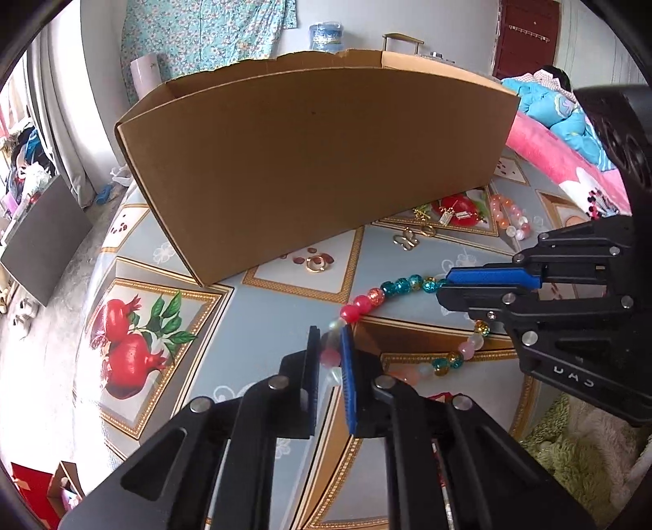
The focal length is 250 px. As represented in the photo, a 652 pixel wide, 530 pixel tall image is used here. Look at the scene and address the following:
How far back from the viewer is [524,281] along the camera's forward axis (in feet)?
0.337

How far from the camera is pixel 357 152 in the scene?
0.411ft

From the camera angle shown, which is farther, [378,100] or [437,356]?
[437,356]

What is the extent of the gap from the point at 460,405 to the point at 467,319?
86 mm

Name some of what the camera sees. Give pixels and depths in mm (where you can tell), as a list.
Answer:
- table (261,309): 143 mm
- necklace (392,290)
- box (309,164): 119 mm

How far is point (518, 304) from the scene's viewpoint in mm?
89

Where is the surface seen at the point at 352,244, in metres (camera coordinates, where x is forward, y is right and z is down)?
(0.173, 0.018, -0.021)

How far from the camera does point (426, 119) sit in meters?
0.124

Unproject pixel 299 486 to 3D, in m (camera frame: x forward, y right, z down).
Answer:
(0.086, -0.013, 0.099)

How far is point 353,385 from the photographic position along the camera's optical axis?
0.259ft

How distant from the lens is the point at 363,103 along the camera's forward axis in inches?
3.97

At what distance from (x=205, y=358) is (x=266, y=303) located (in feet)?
0.161

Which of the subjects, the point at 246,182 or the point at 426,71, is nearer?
the point at 246,182

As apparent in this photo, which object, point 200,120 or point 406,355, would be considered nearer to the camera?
point 200,120

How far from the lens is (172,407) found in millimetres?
105

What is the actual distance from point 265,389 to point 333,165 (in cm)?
11.2

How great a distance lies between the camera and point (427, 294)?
147 millimetres

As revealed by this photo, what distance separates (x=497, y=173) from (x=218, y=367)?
355mm
